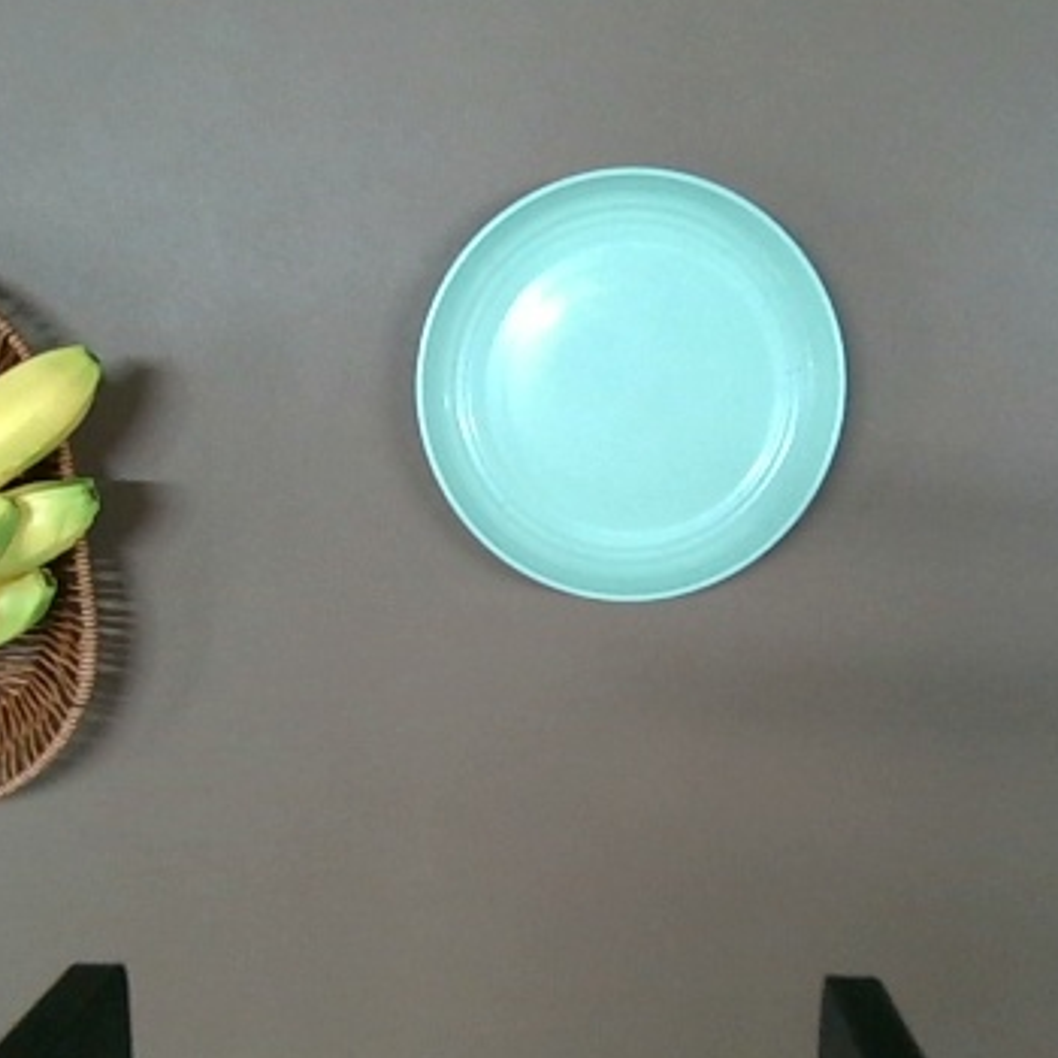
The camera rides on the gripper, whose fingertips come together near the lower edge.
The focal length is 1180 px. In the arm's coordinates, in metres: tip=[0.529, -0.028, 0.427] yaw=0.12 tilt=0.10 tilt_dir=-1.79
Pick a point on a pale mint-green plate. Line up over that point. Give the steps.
Pale mint-green plate: pixel (633, 343)
Going straight down, the gripper lands at: (556, 578)
Gap right in the picture: about 0.037 m
Gap up in the picture: about 0.110 m
Picture right, in the arm's axes = (cos(yaw), sin(yaw)) = (cos(0.12), sin(0.12)) = (0.993, 0.120)
Picture up, in the arm's axes = (-sin(yaw), cos(yaw)) = (-0.120, 0.993)
Move = gap right * picture right + gap up * picture up = 0.037 * (0.993, 0.120) + 0.110 * (-0.120, 0.993) = (0.024, 0.114) m
Goal = tip + move = (0.529, -0.028) + (0.024, 0.114) = (0.553, 0.086) m
Length of the move = sqrt(0.024^2 + 0.114^2) = 0.116 m
Lined up already (within 0.02 m)? 0.116 >= 0.02, so no
